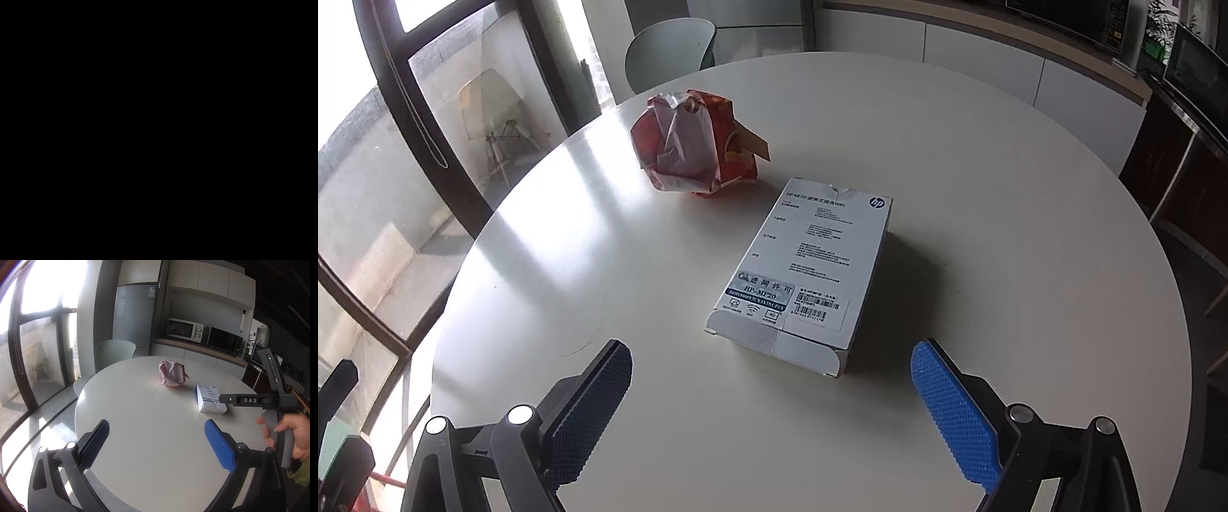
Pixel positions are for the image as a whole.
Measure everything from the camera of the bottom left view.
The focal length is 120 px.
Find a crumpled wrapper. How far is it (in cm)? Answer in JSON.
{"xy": [171, 373], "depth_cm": 38.0}
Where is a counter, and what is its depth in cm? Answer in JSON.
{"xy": [135, 415], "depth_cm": 27.4}
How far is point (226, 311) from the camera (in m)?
1.269
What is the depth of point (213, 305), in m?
1.294
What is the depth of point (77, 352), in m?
1.429
